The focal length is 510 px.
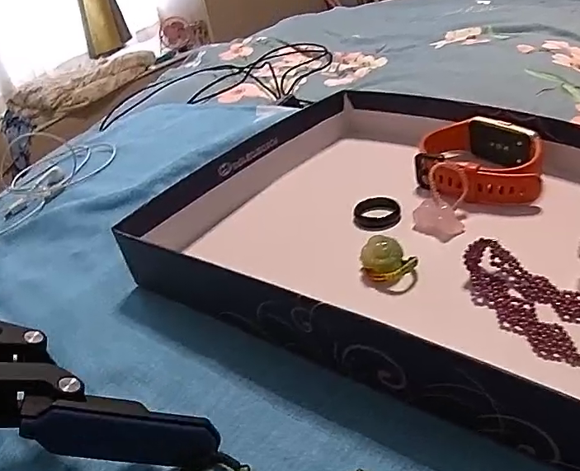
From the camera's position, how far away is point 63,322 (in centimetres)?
23.1

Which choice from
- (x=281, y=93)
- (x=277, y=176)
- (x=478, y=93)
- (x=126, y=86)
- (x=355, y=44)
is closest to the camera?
(x=277, y=176)

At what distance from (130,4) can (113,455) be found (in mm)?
2778

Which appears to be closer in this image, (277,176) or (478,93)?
(277,176)

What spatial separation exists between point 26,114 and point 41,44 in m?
0.497

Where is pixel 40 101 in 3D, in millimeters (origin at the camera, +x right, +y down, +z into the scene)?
(-1072, -647, 1982)

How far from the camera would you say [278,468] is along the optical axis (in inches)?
5.46

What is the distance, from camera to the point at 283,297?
0.526ft

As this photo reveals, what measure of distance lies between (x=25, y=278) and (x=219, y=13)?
2454 mm

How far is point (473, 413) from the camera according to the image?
0.128 meters

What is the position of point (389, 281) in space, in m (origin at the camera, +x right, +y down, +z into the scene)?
(0.040, 0.018, 0.200)

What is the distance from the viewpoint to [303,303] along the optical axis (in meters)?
0.154

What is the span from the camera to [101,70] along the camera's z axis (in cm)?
212.2

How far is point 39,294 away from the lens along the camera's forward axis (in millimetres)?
261

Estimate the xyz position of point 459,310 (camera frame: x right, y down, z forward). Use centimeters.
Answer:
(6.2, 2.6, 17.7)

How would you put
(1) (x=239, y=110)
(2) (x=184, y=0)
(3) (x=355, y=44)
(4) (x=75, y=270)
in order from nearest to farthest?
(4) (x=75, y=270), (1) (x=239, y=110), (3) (x=355, y=44), (2) (x=184, y=0)

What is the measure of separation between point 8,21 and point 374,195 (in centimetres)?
250.3

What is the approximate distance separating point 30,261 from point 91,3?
2.437 metres

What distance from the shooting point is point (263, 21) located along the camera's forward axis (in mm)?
2606

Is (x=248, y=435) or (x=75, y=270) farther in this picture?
(x=75, y=270)

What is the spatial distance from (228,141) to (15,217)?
0.185m

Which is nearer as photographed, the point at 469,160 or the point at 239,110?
the point at 469,160

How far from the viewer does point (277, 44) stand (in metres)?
1.137
